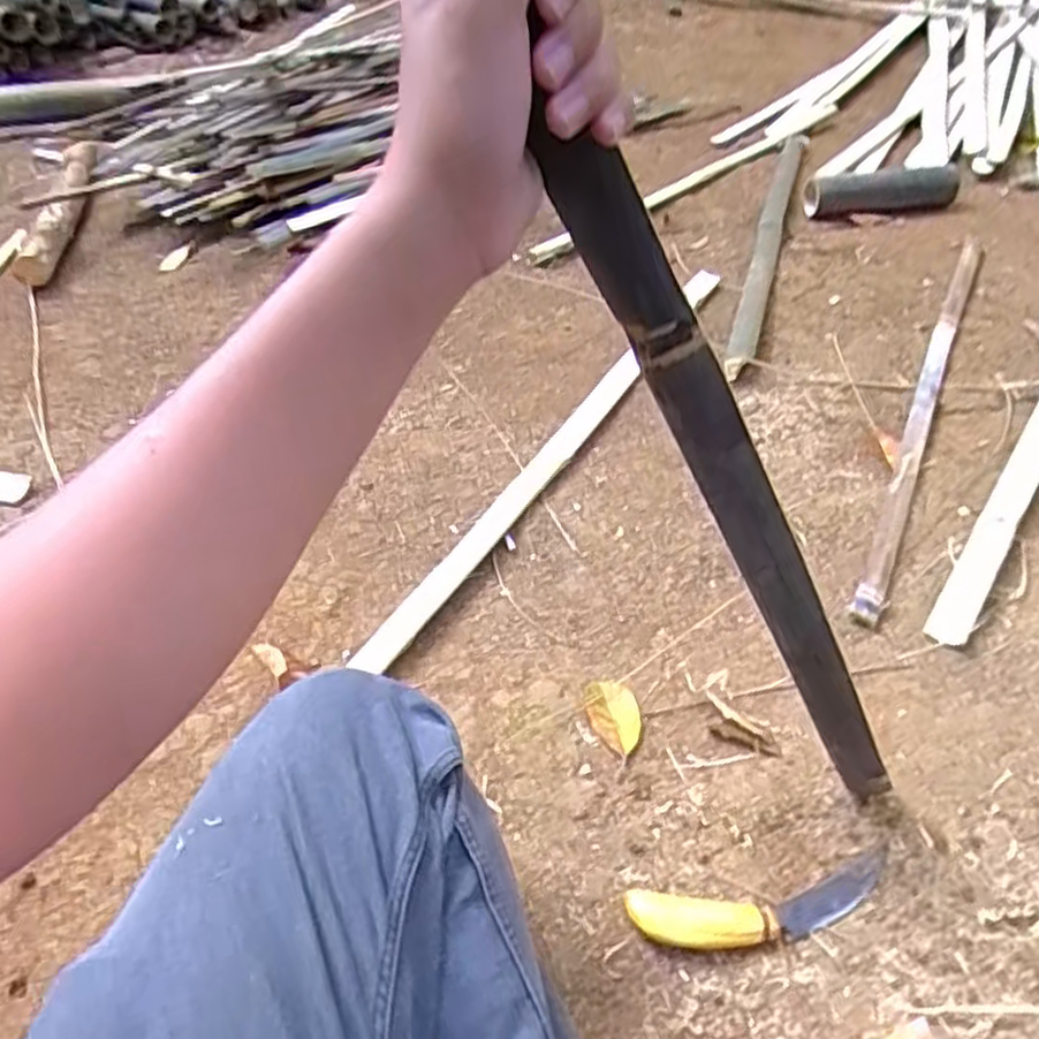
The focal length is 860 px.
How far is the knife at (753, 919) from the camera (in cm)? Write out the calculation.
Edge pixels: (626, 915), (882, 872)
Physical span across the line of sight: about 19.8 cm
Apparent span = sqrt((882 - 626)^2 + (915 - 872)^2) = 260 px
Depth = focal length * physical span / apparent span = 860 * 19.8 / 260 = 65.5 cm
